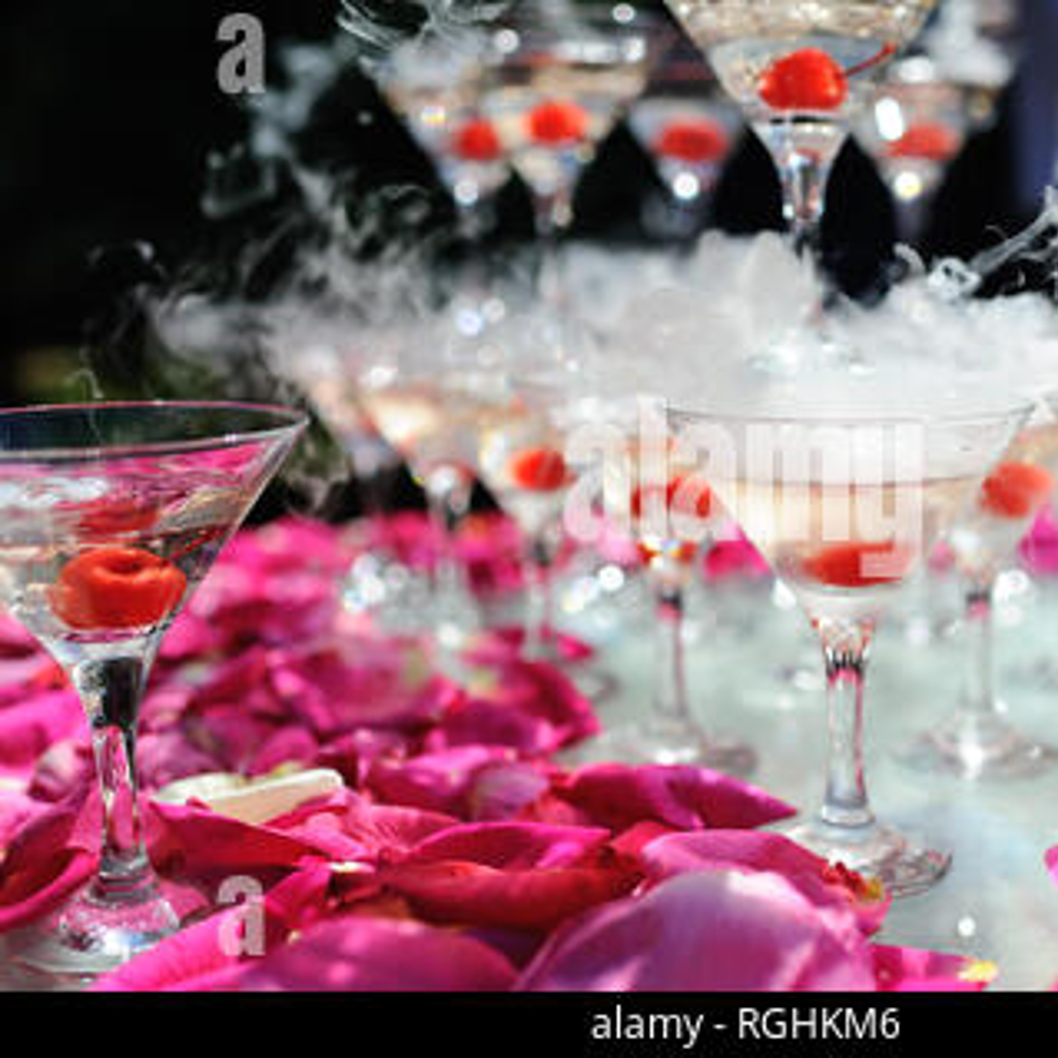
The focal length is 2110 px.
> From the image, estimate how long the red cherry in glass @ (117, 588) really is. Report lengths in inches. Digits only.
1.4
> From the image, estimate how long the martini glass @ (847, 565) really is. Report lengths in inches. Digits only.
4.9
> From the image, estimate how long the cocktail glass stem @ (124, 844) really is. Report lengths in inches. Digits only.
3.1
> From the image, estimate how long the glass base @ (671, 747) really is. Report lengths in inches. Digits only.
2.2
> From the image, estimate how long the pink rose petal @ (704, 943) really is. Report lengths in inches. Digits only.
3.0
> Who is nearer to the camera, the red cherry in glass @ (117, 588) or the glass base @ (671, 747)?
red cherry in glass
